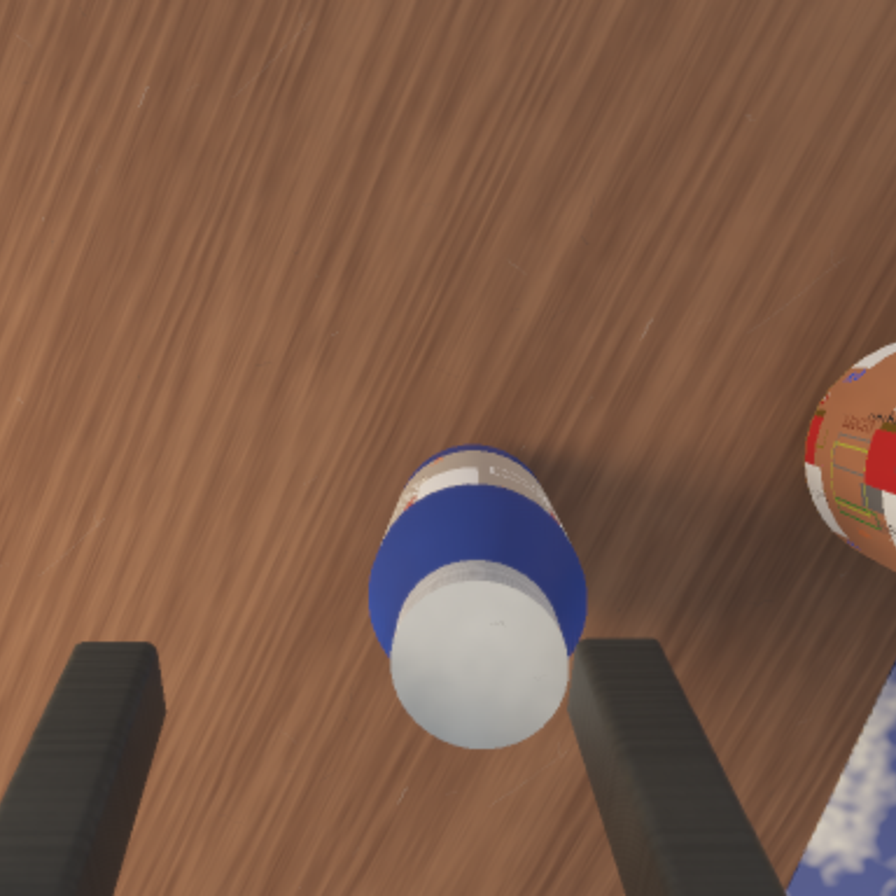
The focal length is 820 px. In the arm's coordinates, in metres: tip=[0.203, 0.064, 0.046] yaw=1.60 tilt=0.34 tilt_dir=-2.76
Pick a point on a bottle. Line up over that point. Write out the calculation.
Bottle: pixel (477, 607)
Where the gripper would land: (386, 609)
Offset right in the image ≈ 0.017 m
Offset up in the image ≈ 0.008 m
Image right, in the arm's axes = (cos(yaw), sin(yaw)) = (cos(1.60), sin(1.60)) = (-0.029, 1.000)
Image up, in the arm's axes = (-sin(yaw), cos(yaw)) = (-1.000, -0.029)
Move = offset right * image right + offset up * image up = 0.017 * (-0.029, 1.000) + 0.008 * (-1.000, -0.029) = (-0.008, 0.017) m
Goal = tip + move = (0.203, 0.064) + (-0.008, 0.017) = (0.195, 0.081) m
Distance to move = sqrt((-0.008)^2 + 0.017^2) = 0.019 m
Already lined up (within 0.02 m)? 0.019 < 0.02, so yes
